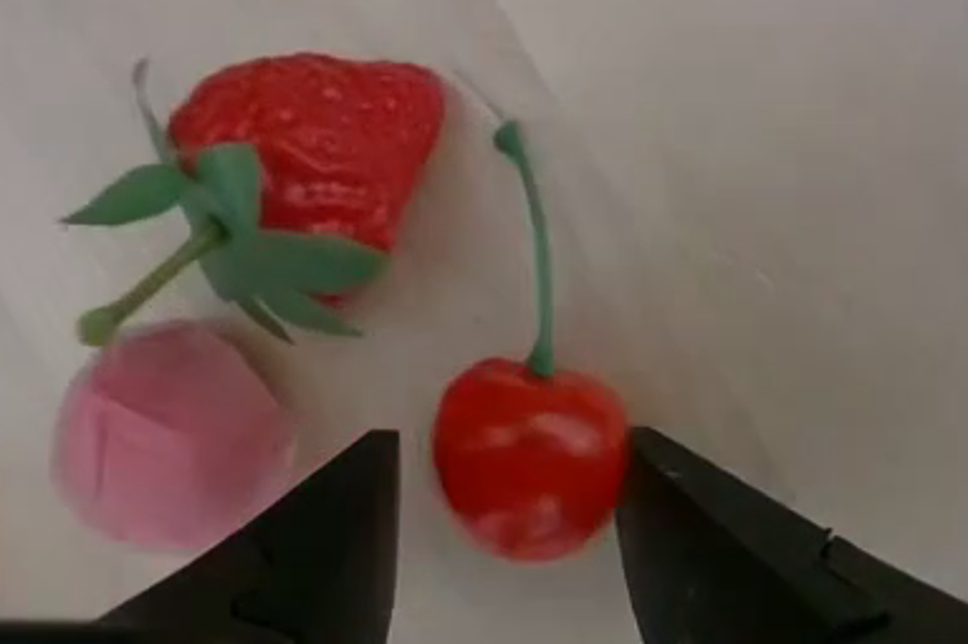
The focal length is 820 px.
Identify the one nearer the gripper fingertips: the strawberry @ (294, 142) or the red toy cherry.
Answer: The red toy cherry
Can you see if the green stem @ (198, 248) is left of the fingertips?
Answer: Yes
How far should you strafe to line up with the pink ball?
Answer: 0.042 m to the left
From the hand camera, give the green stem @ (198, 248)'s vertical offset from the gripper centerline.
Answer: 0.031 m up
